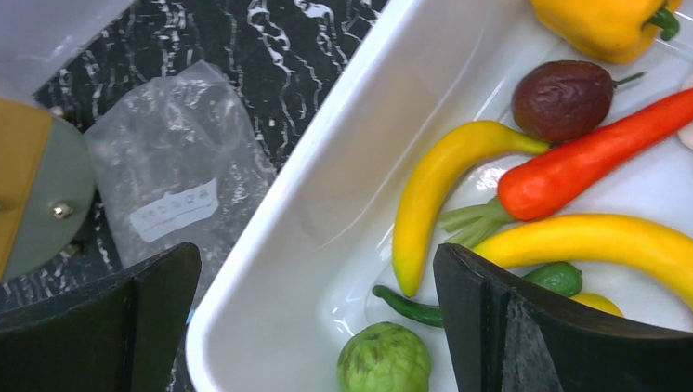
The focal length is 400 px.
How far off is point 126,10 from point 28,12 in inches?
4.86

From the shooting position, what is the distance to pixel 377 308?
35.7 centimetres

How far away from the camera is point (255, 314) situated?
29.1 centimetres

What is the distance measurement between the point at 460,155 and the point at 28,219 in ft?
1.594

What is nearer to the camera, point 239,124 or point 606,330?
point 606,330

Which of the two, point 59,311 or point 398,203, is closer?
point 59,311

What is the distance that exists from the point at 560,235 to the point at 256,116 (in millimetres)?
310

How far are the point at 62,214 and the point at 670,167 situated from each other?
1.979 feet

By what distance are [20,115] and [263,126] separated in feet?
0.822

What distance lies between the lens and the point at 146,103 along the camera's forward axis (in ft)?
1.545

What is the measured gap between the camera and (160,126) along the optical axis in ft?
1.541

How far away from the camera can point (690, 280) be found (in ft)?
0.786

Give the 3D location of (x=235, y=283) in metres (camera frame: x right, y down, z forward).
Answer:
(-0.071, 0.056, 0.255)

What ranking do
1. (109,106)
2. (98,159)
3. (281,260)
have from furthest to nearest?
(109,106) > (98,159) > (281,260)

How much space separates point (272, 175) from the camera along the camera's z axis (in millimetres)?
419

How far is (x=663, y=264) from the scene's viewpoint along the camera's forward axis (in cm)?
24.5

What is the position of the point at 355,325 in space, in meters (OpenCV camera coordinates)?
(0.008, 0.119, 0.366)

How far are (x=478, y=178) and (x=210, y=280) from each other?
1.011ft

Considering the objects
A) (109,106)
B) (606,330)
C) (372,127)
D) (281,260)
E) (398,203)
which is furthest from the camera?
(109,106)

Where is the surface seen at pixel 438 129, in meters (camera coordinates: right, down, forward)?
(0.073, -0.053, 0.326)

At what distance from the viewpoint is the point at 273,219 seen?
0.797 feet

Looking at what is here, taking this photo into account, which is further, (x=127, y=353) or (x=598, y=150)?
(x=598, y=150)

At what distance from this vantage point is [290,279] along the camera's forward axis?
11.99 inches
